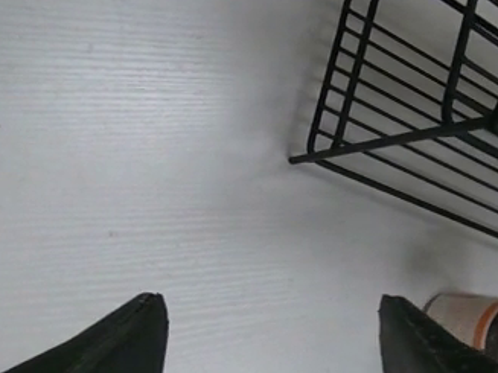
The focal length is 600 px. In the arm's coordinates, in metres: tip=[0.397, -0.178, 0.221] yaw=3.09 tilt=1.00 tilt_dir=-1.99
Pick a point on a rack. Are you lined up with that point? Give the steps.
Rack: pixel (454, 133)
Going straight down, the gripper lands at: (100, 274)
Error right in the image ~ 0.124 m
Error up in the image ~ 0.065 m
Image right, in the arm's axes = (cos(yaw), sin(yaw)) = (cos(3.09), sin(3.09)) = (-0.999, 0.052)
Image up, in the arm's axes = (-sin(yaw), cos(yaw)) = (-0.052, -0.999)
Move = error right * image right + error up * image up = 0.124 * (-0.999, 0.052) + 0.065 * (-0.052, -0.999) = (-0.127, -0.058) m
Target = tip + move = (0.397, -0.178) + (-0.127, -0.058) = (0.270, -0.236) m
Distance to move = sqrt((-0.127)**2 + (-0.058)**2) = 0.140 m
Lined up (within 0.02 m)? 0.140 >= 0.02, so no
